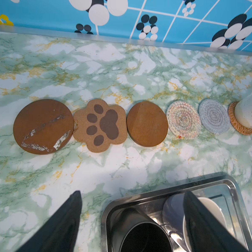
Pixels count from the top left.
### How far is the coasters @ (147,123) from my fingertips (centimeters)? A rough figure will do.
Roughly 27 cm.

